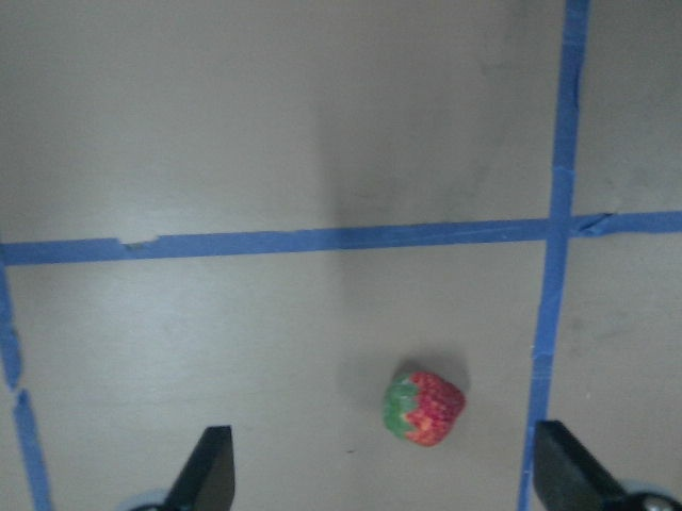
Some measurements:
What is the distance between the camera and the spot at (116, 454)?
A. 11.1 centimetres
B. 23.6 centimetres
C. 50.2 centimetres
B. 23.6 centimetres
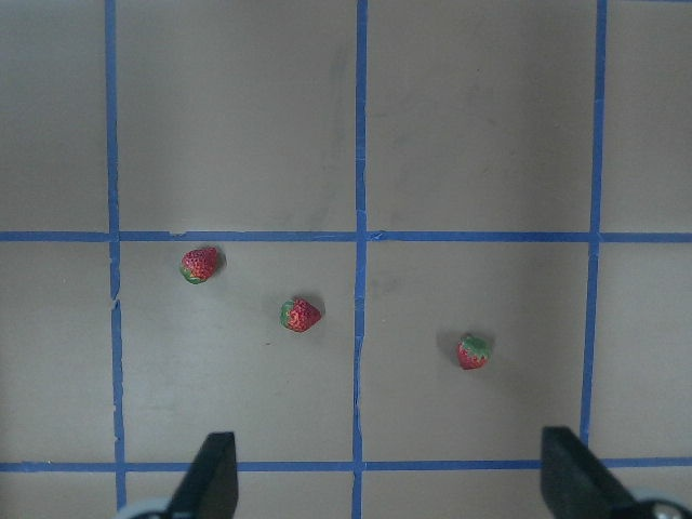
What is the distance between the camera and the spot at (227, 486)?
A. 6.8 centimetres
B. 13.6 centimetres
B. 13.6 centimetres
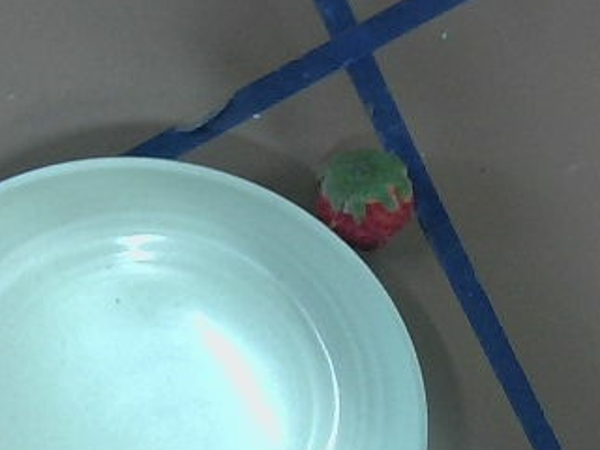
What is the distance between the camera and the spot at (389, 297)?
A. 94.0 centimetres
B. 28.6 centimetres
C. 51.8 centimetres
B. 28.6 centimetres
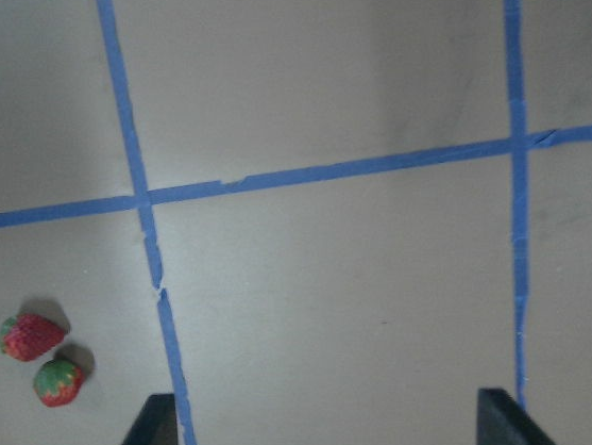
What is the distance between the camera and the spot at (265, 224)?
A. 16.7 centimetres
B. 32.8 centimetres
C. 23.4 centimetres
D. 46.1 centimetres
B. 32.8 centimetres
